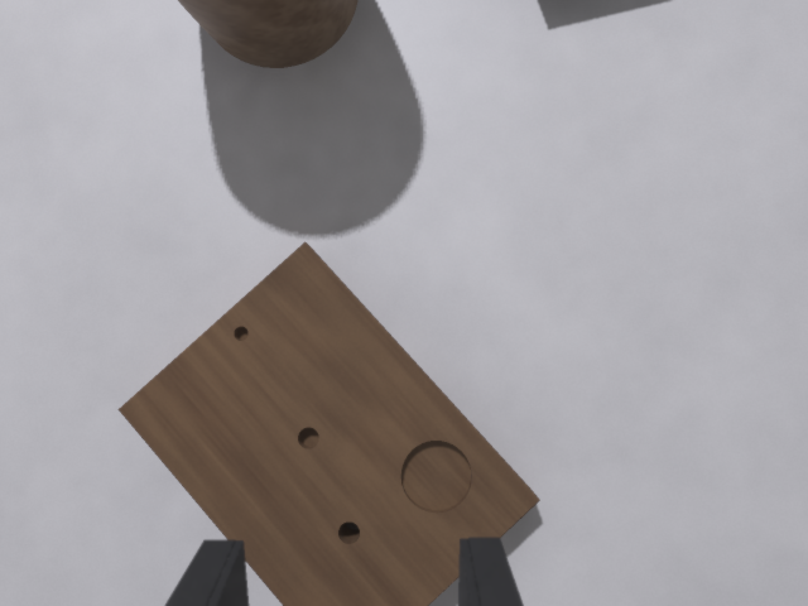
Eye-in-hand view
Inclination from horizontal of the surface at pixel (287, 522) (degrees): 0
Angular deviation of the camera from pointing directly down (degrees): 5
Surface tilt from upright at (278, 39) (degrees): 6
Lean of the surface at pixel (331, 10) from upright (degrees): 6
